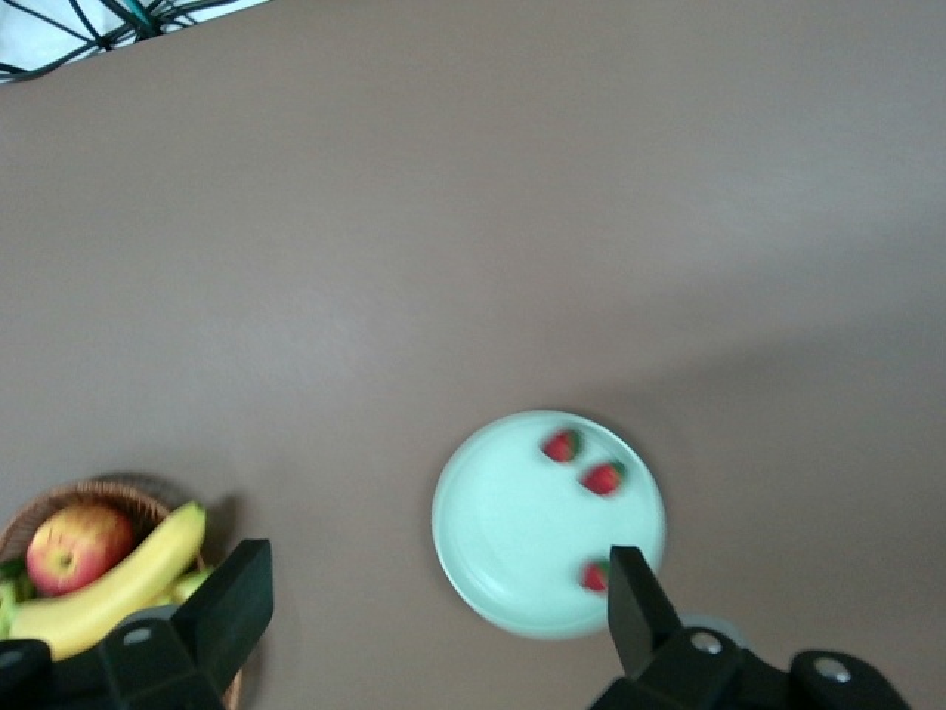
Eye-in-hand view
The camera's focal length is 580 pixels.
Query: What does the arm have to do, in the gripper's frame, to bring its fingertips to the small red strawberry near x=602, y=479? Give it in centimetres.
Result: 12.0 cm right / 7.2 cm down / 33.6 cm forward
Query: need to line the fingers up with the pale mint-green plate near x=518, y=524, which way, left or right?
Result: Right
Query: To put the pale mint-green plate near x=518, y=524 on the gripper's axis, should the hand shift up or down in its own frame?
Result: Down
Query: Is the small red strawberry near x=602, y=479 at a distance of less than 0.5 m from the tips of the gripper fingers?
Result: Yes
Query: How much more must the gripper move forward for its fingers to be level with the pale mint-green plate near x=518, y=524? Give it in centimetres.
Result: Roughly 35.1 cm
